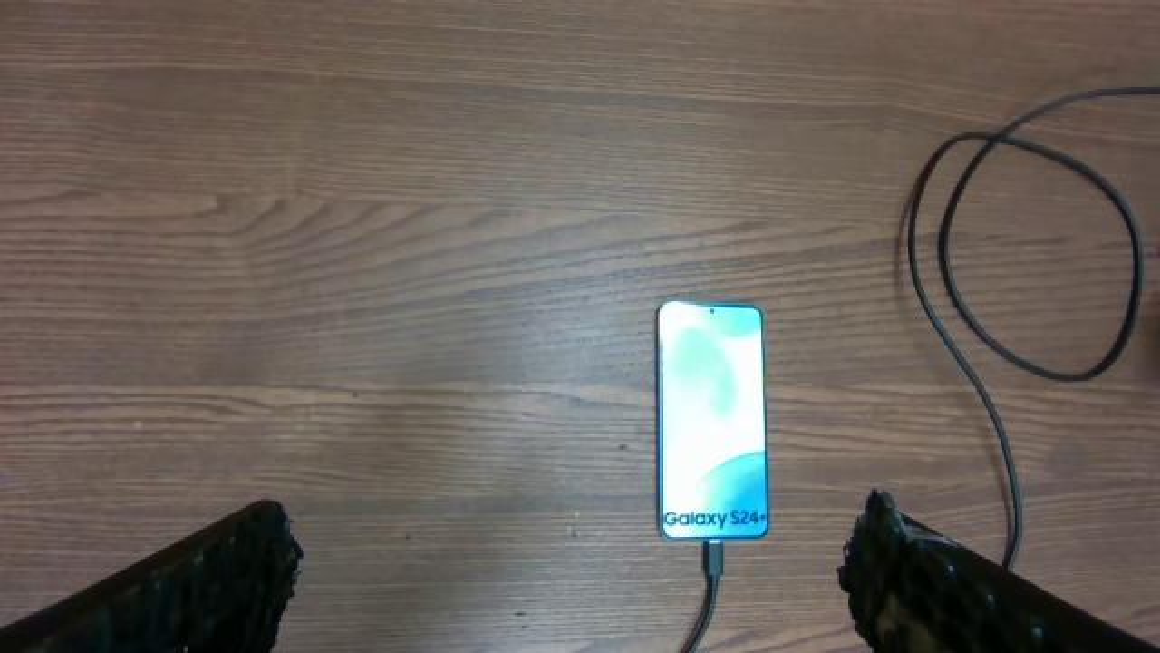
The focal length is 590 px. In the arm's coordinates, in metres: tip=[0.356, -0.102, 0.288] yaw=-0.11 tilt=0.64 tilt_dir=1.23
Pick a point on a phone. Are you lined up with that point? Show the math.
Phone: at (711, 347)
Spot straight below the gripper: (501, 453)
Error right in the image: about 0.142 m
Error up in the image: about 0.073 m
Image right, in the arm's axes = (cos(yaw), sin(yaw)) = (cos(-0.11), sin(-0.11)) = (0.994, -0.110)
Image up, in the arm's axes = (-sin(yaw), cos(yaw)) = (0.110, 0.994)
Move = error right * image right + error up * image up = 0.142 * (0.994, -0.110) + 0.073 * (0.110, 0.994) = (0.149, 0.057) m
New position = tip + move = (0.356, -0.102) + (0.149, 0.057) = (0.505, -0.045) m
Distance to move = sqrt(0.149^2 + 0.057^2) = 0.160 m
Lined up (within 0.02 m)? 0.160 >= 0.02, so no
